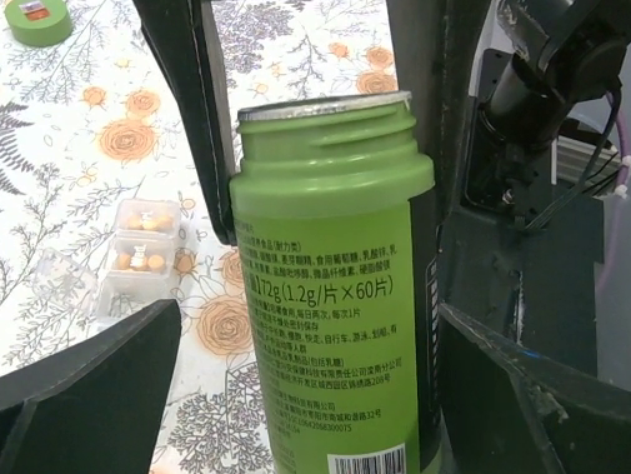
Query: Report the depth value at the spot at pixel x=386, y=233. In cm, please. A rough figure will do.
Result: 10
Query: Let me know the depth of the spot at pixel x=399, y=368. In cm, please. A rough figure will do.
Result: 11
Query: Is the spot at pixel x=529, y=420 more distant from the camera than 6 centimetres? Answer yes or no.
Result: Yes.
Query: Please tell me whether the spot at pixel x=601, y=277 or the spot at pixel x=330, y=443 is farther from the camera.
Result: spot at pixel x=601, y=277
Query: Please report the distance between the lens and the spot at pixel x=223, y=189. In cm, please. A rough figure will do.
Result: 12
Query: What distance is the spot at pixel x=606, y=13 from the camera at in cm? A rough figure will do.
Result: 31
